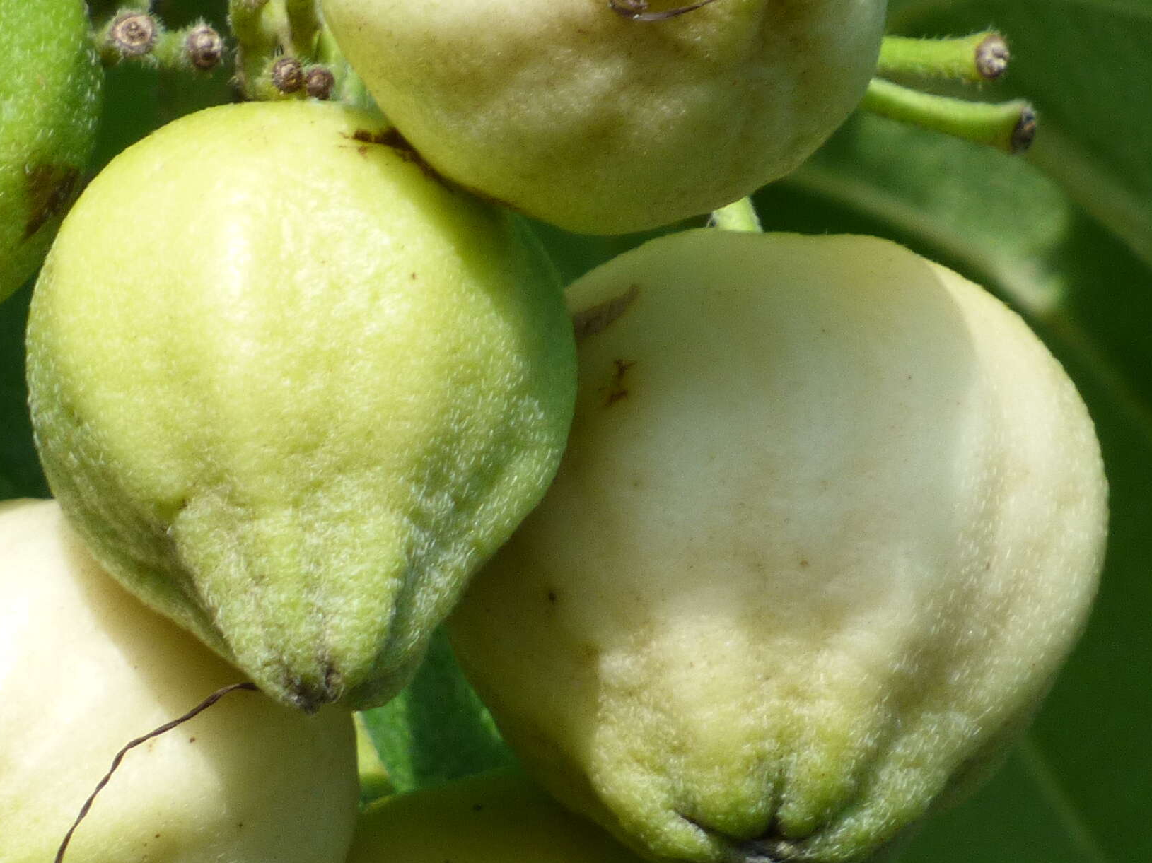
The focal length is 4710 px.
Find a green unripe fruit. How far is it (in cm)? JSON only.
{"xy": [791, 556], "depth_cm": 18.6}
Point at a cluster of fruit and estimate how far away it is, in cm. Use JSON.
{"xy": [199, 673], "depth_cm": 18.9}
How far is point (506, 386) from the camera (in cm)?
18.1
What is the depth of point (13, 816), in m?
0.185
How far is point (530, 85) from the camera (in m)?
0.179
